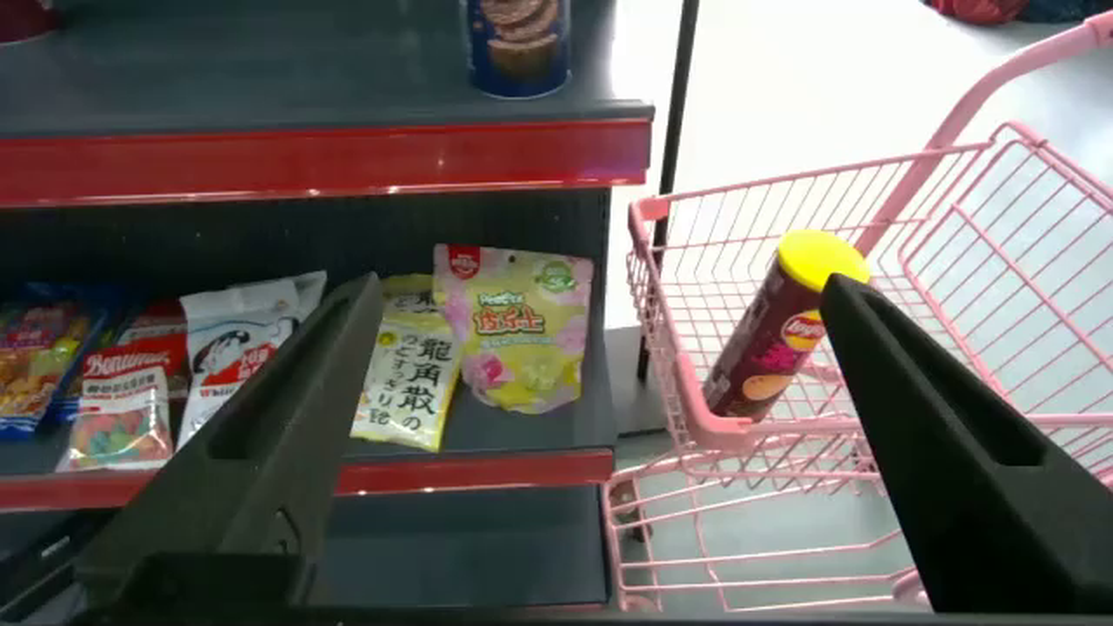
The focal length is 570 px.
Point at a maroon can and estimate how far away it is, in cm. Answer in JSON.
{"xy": [778, 332], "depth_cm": 45.6}
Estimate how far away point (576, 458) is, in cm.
66.3
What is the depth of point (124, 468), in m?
0.65
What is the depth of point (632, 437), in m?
1.22
